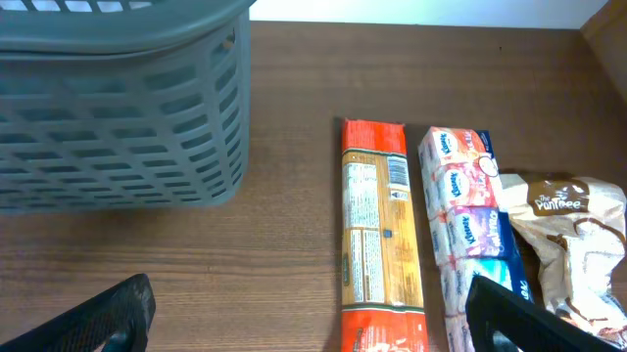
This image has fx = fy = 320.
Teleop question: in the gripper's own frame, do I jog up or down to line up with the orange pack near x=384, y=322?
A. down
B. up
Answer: A. down
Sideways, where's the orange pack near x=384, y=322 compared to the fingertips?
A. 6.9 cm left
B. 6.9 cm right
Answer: B. 6.9 cm right
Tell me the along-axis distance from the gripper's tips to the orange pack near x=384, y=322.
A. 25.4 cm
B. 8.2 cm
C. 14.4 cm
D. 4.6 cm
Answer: C. 14.4 cm
